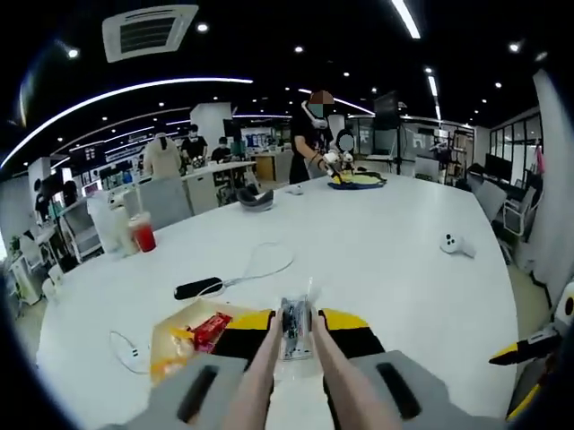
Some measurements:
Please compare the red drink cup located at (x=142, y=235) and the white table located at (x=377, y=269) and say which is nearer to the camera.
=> The white table
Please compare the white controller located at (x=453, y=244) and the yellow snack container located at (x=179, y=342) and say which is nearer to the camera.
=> The yellow snack container
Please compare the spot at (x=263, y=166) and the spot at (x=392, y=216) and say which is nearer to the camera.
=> The spot at (x=392, y=216)
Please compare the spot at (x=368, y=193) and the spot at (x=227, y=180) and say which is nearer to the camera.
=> The spot at (x=368, y=193)
